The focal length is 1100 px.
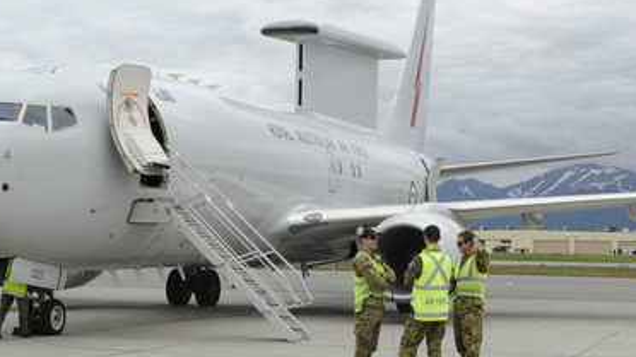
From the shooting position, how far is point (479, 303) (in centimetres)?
1179

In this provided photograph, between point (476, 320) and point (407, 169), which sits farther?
point (407, 169)

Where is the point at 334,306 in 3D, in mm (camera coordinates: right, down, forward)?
(375, 2973, 25667)

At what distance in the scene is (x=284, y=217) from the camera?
2194 centimetres

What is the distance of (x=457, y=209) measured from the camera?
2216 centimetres

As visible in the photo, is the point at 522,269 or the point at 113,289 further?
the point at 522,269

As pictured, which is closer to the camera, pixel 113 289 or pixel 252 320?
pixel 252 320

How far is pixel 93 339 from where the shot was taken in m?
16.1

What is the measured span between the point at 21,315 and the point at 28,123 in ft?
9.22

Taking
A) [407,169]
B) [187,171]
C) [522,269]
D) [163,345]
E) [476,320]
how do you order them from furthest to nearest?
1. [522,269]
2. [407,169]
3. [187,171]
4. [163,345]
5. [476,320]

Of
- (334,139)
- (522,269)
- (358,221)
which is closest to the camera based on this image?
(358,221)

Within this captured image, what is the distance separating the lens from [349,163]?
25.9 meters

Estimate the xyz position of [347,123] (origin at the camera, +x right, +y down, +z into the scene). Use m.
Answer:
(0.78, -1.42, 28.58)

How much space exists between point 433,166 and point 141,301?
408 inches

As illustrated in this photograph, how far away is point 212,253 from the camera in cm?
1688

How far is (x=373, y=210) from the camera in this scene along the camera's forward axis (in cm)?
2105

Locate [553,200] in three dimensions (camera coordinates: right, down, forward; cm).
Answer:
(452, 43, 2122)

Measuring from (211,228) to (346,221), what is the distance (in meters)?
3.87

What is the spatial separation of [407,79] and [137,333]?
58.9 feet

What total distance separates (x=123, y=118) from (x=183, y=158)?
5.68 ft

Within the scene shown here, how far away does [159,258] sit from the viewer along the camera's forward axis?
18.7 meters

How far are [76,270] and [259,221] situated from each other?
4.28 metres

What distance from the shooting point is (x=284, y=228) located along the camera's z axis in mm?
21786
